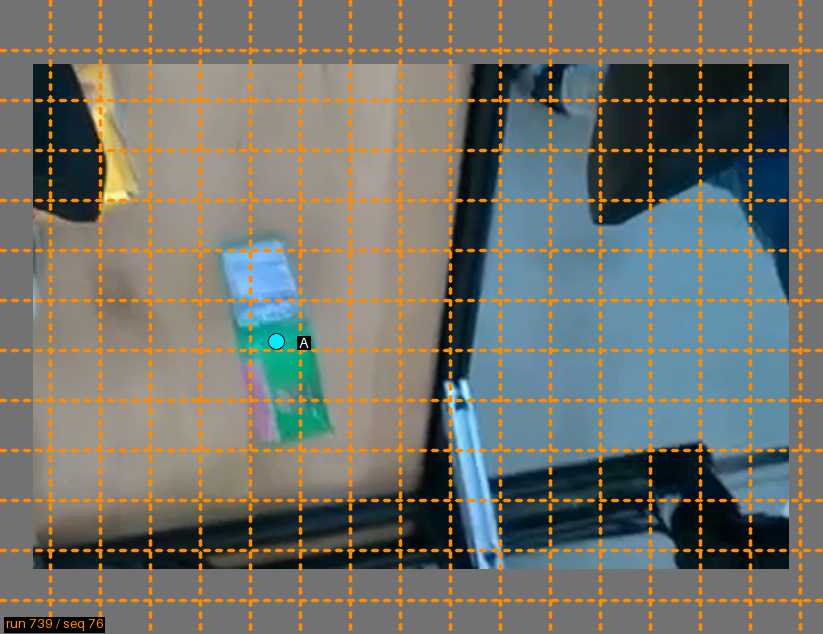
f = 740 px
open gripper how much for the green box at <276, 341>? 3.9 cm
